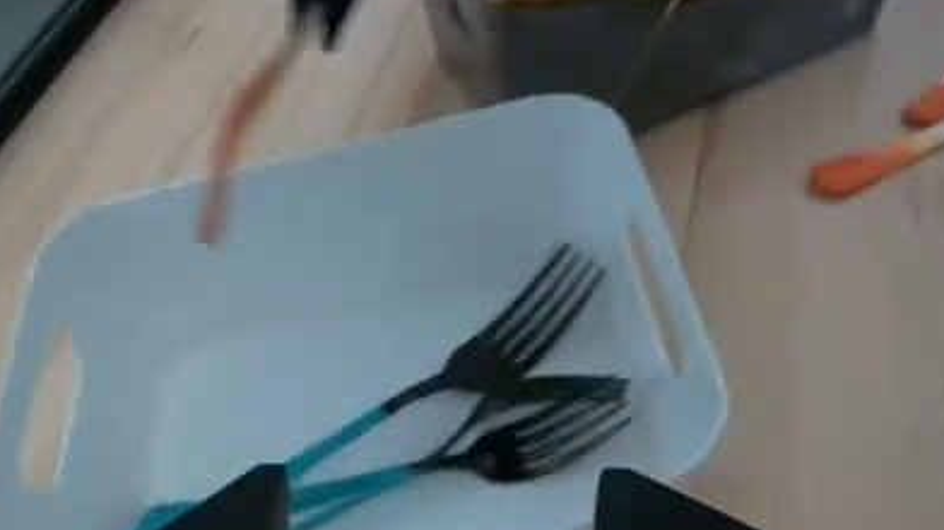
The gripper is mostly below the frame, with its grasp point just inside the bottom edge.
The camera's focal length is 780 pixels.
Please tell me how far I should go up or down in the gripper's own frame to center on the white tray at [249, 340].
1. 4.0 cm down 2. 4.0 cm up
1. 4.0 cm down

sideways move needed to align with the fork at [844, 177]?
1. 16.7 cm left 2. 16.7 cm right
2. 16.7 cm right

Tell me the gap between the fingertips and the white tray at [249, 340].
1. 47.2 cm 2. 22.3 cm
2. 22.3 cm

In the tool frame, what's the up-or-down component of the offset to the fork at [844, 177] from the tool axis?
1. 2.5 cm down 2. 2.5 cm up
2. 2.5 cm up

